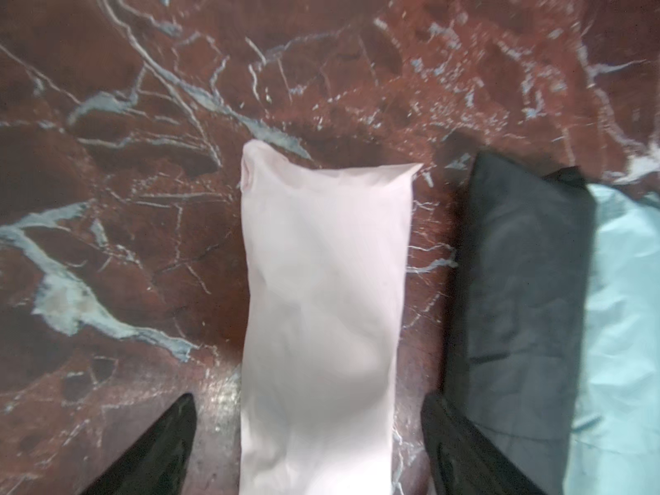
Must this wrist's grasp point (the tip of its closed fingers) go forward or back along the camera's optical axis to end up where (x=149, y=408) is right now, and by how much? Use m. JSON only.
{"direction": "forward", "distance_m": 0.025}

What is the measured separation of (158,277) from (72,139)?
0.064 metres

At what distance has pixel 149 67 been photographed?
11.5 centimetres

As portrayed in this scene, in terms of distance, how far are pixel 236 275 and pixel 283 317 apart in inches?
1.71

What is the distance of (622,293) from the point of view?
0.158 meters

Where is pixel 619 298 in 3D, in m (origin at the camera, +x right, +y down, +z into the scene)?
(0.153, 0.025, 0.159)

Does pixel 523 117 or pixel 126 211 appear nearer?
pixel 126 211

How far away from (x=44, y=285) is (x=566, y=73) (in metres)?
0.304

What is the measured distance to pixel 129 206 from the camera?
0.115 m

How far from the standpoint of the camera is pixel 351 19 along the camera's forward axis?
142 mm

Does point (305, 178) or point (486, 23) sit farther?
point (486, 23)

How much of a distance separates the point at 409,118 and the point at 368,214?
0.078 meters

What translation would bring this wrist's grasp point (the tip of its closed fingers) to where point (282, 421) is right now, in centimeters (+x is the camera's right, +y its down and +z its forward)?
(-1.1, 1.0, 0.7)

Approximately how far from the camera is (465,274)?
0.148 m

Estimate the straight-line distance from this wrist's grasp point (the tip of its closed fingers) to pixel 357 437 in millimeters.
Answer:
24

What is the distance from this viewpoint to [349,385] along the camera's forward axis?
0.102m

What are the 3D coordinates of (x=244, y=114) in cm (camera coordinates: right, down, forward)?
(-4.1, -5.9, 12.8)

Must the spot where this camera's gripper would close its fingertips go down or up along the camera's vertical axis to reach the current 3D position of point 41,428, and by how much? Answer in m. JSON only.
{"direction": "down", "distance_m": 0.022}

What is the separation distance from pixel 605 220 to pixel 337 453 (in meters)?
0.176

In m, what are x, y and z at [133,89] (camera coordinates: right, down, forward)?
(-0.085, -0.064, 0.114)

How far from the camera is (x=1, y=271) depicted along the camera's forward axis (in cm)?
10.2

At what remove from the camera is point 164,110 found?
0.118 meters

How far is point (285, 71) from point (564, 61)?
0.180 metres

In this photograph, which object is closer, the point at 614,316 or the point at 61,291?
the point at 61,291

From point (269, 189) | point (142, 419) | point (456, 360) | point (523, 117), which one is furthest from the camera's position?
point (523, 117)

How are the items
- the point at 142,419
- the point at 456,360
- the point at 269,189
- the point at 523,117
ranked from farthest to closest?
the point at 523,117, the point at 456,360, the point at 142,419, the point at 269,189

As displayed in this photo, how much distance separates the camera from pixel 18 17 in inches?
3.95
